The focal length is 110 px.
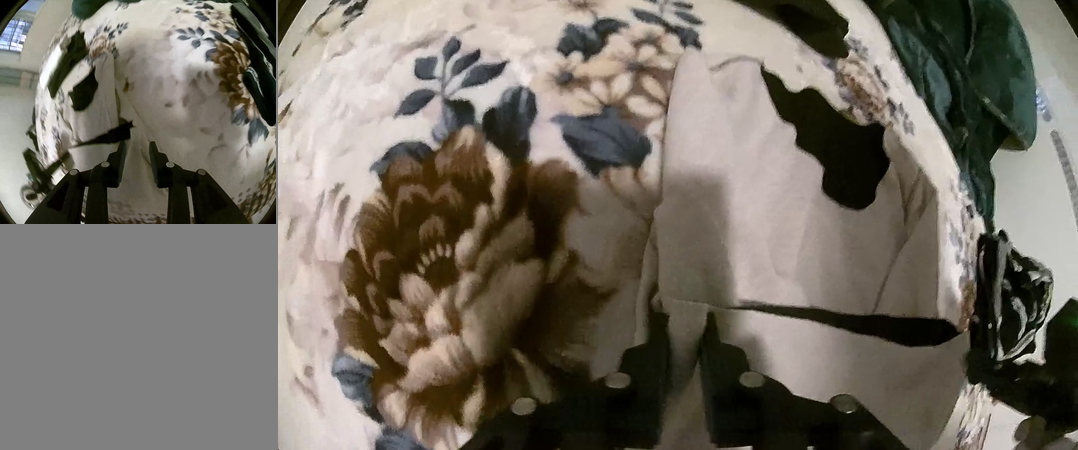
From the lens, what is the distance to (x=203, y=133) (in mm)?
149

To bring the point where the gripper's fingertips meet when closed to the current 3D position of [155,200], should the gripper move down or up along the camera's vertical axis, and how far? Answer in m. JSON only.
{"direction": "down", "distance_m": 0.148}

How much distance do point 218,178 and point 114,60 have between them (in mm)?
350

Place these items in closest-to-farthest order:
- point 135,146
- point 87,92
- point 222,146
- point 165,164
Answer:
point 165,164
point 222,146
point 135,146
point 87,92

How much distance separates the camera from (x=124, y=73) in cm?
22.5

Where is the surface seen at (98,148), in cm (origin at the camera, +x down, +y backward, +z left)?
(8.1, -23.8, 9.9)

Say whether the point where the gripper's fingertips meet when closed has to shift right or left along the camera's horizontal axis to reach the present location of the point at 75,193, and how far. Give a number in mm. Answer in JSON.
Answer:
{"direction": "left", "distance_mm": 41}

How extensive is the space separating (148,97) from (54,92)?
0.473 metres

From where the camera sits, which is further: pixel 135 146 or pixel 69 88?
pixel 69 88

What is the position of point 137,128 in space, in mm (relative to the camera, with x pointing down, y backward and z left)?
(24, -198, 2)

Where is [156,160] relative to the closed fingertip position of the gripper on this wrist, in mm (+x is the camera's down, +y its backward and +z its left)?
(1, 47, -14)

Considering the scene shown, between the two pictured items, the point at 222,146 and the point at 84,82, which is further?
the point at 84,82

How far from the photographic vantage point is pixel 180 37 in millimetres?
168

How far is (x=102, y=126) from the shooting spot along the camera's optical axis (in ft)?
0.797

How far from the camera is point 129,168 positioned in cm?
20.0

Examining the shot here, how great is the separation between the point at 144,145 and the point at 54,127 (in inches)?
18.00

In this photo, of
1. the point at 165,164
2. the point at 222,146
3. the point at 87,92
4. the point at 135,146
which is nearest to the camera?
the point at 165,164

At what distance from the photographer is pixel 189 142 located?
159 millimetres

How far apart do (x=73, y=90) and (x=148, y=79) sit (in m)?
0.271

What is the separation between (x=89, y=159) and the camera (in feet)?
0.800

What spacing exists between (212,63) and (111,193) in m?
0.380

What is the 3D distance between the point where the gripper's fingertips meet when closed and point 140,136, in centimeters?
6.6

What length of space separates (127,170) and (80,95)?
0.254 meters

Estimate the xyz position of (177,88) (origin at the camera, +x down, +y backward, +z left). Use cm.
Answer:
(-4.8, -17.4, -6.9)

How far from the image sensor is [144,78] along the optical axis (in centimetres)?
20.4

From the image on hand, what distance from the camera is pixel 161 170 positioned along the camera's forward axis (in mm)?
72

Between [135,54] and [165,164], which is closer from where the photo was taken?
[165,164]
